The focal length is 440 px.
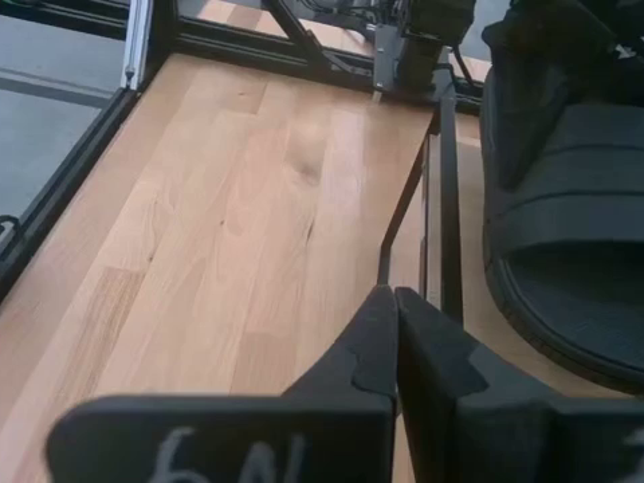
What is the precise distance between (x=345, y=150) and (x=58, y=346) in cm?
36.0

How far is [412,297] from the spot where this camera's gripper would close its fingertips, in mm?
14

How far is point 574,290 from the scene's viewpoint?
0.19 meters

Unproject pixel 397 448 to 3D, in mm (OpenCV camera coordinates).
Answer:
(58, 158, 329)

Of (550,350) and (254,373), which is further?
(254,373)

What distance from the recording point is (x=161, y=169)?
0.47m

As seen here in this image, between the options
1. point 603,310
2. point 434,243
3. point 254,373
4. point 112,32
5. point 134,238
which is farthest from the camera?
point 112,32

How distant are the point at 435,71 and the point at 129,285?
1.630 feet

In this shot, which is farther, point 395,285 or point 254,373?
point 395,285

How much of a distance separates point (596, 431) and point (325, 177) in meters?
0.48

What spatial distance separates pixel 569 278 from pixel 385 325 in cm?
15.4

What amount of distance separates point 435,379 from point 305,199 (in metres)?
0.42

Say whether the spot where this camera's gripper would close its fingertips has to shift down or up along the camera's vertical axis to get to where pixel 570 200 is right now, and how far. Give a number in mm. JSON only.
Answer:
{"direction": "up", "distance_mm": 36}

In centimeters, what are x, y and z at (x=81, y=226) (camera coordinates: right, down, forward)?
(-21.9, -1.4, 41.3)

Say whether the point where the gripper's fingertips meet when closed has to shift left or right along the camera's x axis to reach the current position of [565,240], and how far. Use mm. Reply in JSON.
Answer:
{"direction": "right", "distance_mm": 88}

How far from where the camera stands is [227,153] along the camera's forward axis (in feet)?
1.65

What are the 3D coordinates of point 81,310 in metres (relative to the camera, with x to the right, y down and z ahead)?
(-0.191, 0.055, 0.361)

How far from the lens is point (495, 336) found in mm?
204

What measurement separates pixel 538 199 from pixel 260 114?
0.43 m

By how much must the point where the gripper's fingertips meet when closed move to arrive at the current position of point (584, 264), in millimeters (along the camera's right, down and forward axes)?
(103, -7, 84)

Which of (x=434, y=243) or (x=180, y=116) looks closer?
(x=434, y=243)

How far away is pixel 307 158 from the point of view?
52.1cm

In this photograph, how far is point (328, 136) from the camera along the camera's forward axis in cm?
55.4

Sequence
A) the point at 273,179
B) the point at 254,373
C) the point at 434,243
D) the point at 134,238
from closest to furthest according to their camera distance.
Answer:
the point at 434,243 → the point at 254,373 → the point at 134,238 → the point at 273,179

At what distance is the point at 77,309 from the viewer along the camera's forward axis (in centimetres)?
36.1

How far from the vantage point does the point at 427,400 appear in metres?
0.07

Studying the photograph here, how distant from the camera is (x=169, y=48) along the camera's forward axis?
2.005ft
